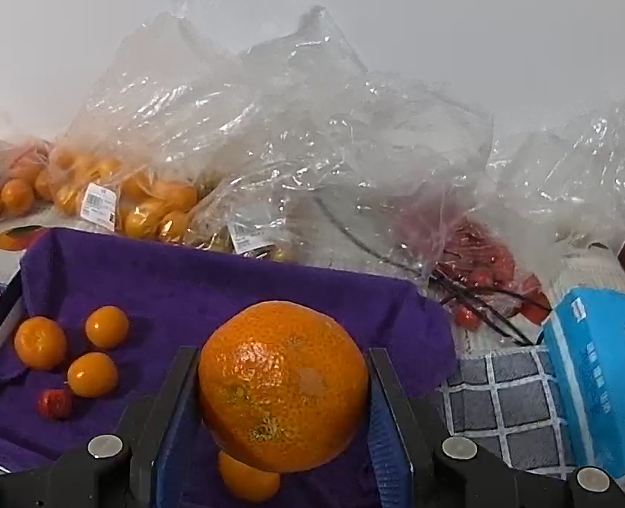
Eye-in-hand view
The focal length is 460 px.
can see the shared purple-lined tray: 1
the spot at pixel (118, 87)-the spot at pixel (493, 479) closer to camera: spot at pixel (493, 479)
